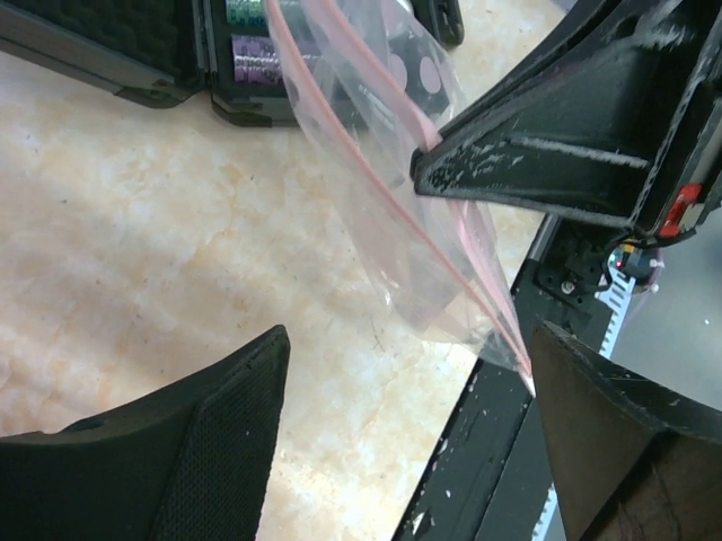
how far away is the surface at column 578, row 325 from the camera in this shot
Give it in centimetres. Approximately 48.0 centimetres.
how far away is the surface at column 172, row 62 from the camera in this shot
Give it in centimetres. Approximately 38.3 centimetres.
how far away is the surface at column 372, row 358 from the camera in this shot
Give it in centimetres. Approximately 42.9 centimetres.
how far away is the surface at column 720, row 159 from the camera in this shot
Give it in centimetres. Approximately 14.3 centimetres.
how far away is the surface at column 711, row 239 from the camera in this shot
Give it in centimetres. Approximately 56.3 centimetres.
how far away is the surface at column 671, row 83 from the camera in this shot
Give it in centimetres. Approximately 14.2 centimetres.
